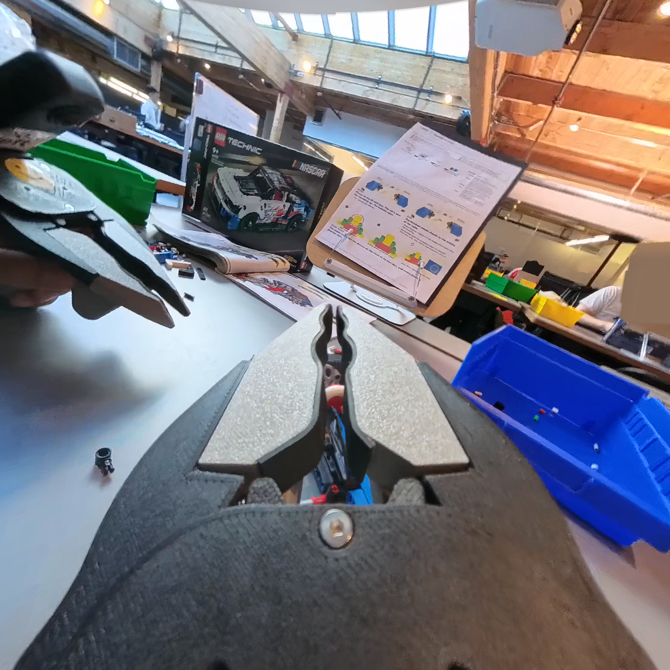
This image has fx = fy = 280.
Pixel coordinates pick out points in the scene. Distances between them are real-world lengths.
how far is it the spot at pixel [198, 339] to the spot at pixel [94, 520]
Answer:
Around 0.20 m, point to point.
Does the spot at pixel [608, 31] fall at a range of less than 6.6 m from the camera? Reply YES or NO.
Answer:
YES
Work out how far the spot at pixel [27, 89] is from the camera's viewpoint.
Answer:
About 0.17 m.
